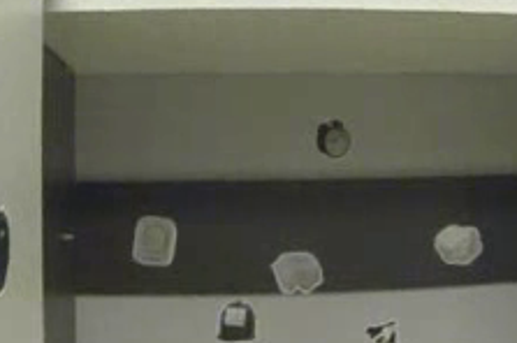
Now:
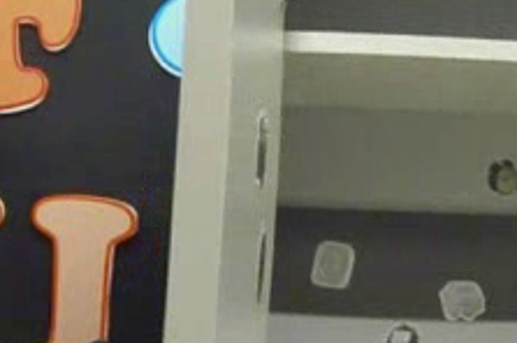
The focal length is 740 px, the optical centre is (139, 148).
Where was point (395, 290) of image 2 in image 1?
[224, 265]
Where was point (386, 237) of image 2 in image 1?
[209, 209]
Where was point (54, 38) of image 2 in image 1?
out of view
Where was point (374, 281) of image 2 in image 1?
[200, 257]
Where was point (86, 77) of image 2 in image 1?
out of view
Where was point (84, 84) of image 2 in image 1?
out of view
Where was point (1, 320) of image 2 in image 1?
out of view
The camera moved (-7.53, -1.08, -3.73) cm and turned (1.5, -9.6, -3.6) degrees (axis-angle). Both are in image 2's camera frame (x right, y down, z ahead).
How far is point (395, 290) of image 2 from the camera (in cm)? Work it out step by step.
In image 1: (224, 265)
Lens distortion: too large to triangulate
Depth ≈ 73.2 cm
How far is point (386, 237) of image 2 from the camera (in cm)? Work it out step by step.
In image 1: (209, 209)
Lens distortion: too large to triangulate
Depth ≈ 74.0 cm
